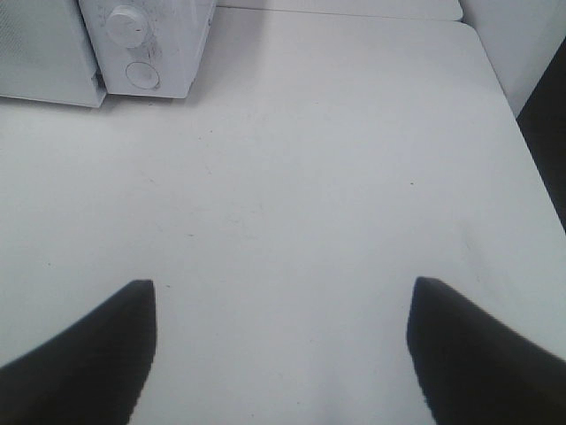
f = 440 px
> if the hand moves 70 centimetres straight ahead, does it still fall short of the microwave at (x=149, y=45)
nope
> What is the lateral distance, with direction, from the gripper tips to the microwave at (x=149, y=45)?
left: 13.1 centimetres
